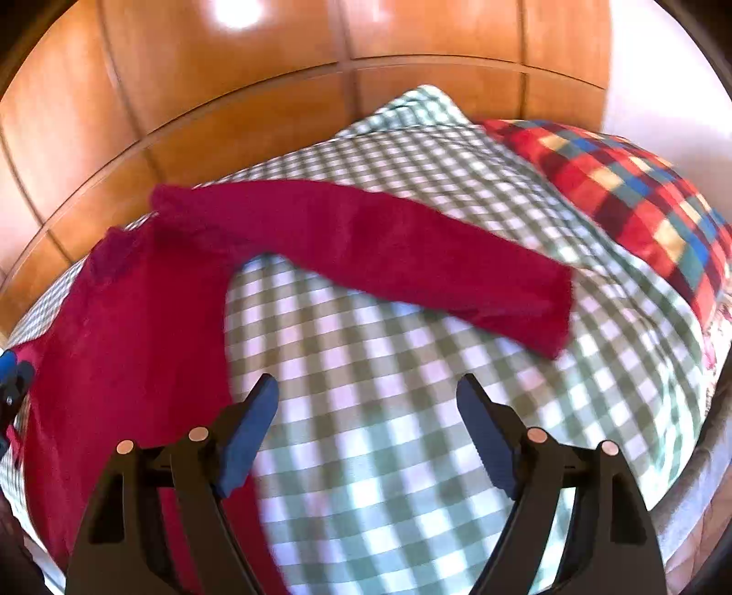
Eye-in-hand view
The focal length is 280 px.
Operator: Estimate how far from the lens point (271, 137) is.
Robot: I'd say 0.388 meters.
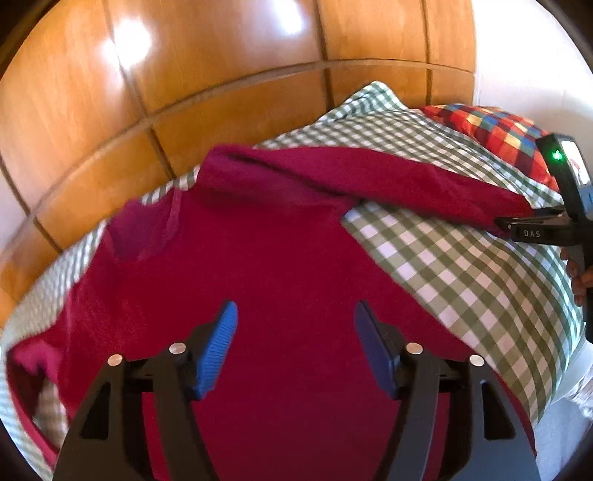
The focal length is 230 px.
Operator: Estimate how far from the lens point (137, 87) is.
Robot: I'd say 0.262 meters.
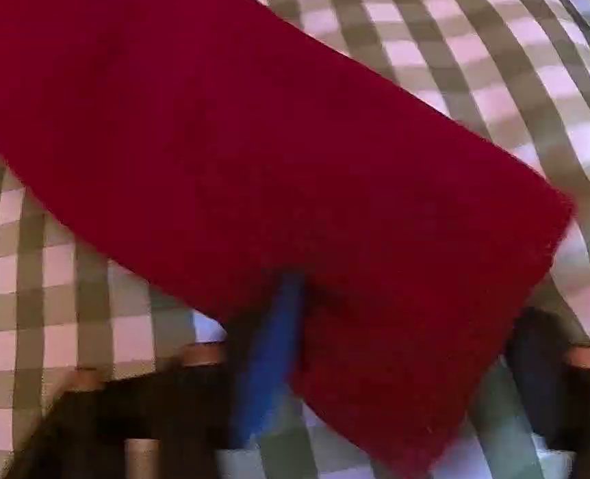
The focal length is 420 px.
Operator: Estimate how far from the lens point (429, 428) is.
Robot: I'd say 0.101 meters.
